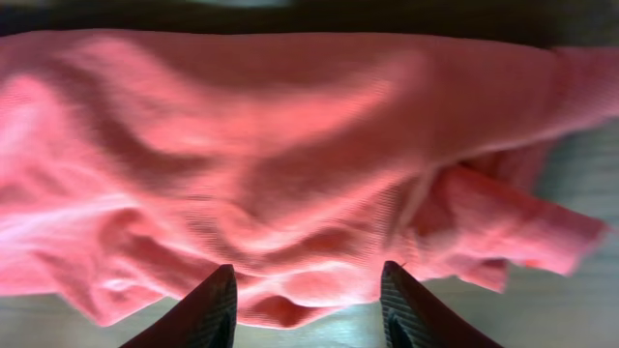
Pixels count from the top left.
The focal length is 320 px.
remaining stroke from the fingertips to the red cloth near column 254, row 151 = 23 millimeters
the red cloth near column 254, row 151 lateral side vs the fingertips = left
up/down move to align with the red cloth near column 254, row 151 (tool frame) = 35 millimeters up
